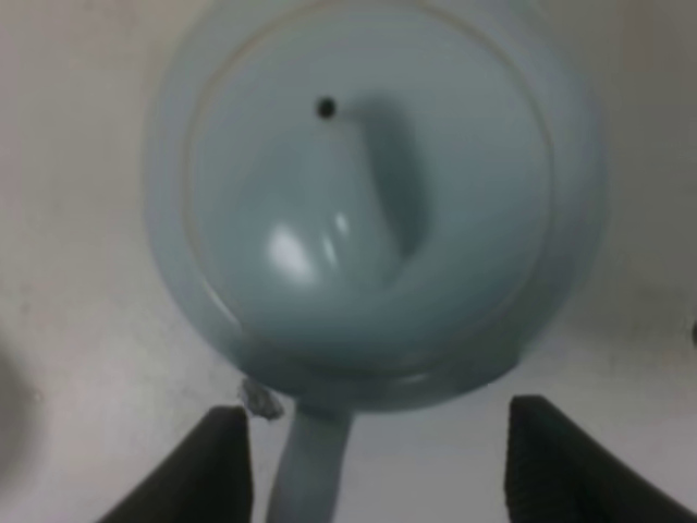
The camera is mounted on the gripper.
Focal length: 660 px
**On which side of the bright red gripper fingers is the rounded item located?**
The gripper fingers are black, not red; the item is above them

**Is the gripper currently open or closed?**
The gripper is open.

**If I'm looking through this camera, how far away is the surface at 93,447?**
17.7 centimeters

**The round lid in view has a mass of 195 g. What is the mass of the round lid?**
The mass of the round lid is 195 g.

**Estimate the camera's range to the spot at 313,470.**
17.3 centimeters

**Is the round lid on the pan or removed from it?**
On the pan

